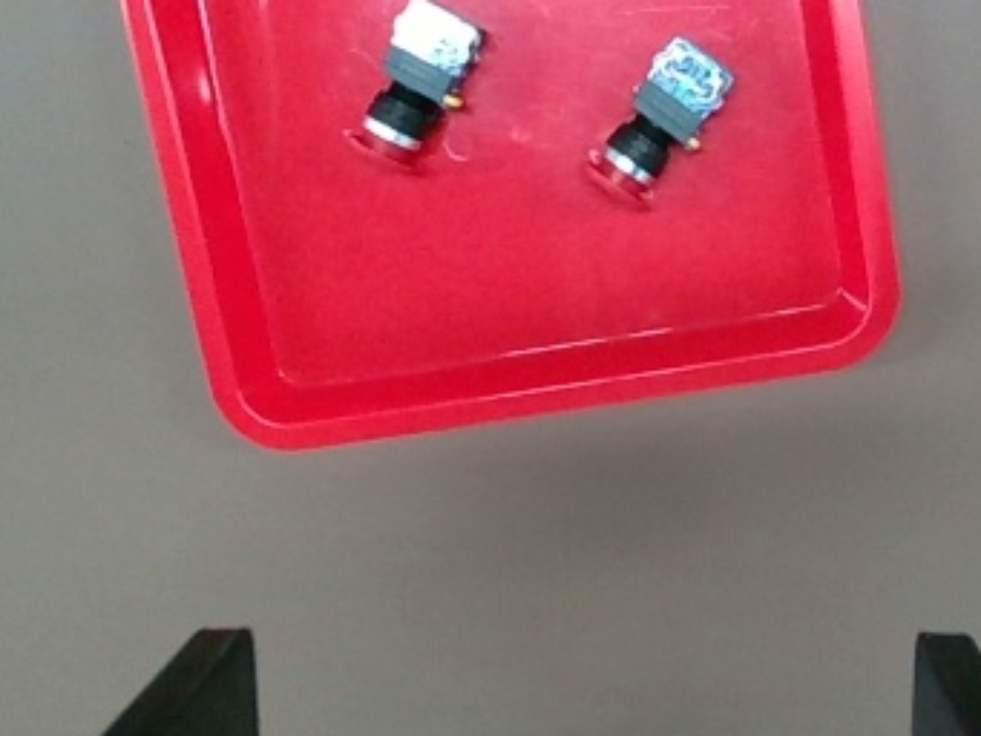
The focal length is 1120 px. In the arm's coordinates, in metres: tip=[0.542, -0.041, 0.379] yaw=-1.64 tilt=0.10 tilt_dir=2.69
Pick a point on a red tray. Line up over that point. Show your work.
Red tray: at (372, 297)
Spot straight below the gripper: (666, 222)
Offset right in the image ~ -0.147 m
Offset up in the image ~ -0.034 m
Image right, in the arm's axes = (cos(yaw), sin(yaw)) = (cos(-1.64), sin(-1.64)) = (-0.069, -0.998)
Image up, in the arm's axes = (-sin(yaw), cos(yaw)) = (0.998, -0.069)
Move = offset right * image right + offset up * image up = -0.147 * (-0.069, -0.998) + (-0.034) * (0.998, -0.069) = (-0.024, 0.149) m
New position = tip + move = (0.542, -0.041) + (-0.024, 0.149) = (0.518, 0.108) m
Length of the move = sqrt((-0.024)**2 + 0.149**2) = 0.151 m
Lined up before moving (within 0.02 m)? 0.151 >= 0.02, so no
